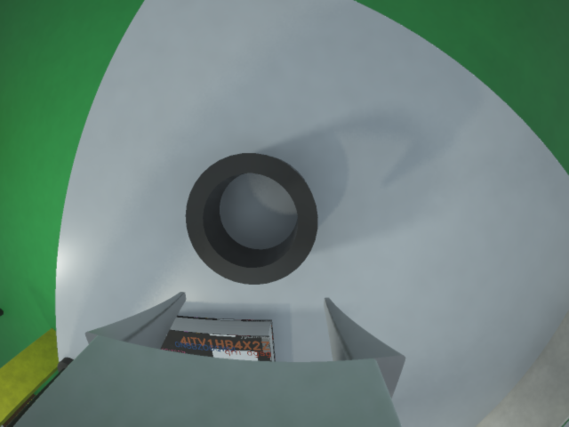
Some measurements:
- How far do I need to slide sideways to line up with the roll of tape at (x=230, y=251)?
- Left 2.8 centimeters
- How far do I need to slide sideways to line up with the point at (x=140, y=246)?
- Left 14.1 centimeters
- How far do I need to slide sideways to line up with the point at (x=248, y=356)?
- Left 1.8 centimeters
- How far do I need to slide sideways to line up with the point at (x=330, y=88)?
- Right 6.2 centimeters
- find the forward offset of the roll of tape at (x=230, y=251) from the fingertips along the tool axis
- 6.7 centimeters
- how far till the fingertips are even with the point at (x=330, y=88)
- 9.4 centimeters
